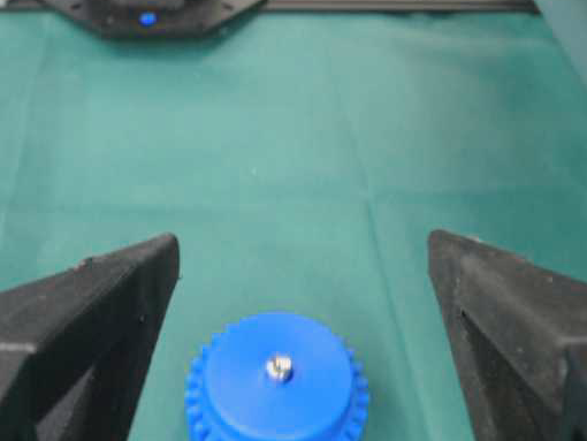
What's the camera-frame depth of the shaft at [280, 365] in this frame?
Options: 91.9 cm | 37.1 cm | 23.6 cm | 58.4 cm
37.1 cm
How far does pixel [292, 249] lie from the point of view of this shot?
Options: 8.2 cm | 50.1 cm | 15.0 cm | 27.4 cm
50.1 cm
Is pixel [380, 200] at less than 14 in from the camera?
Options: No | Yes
No
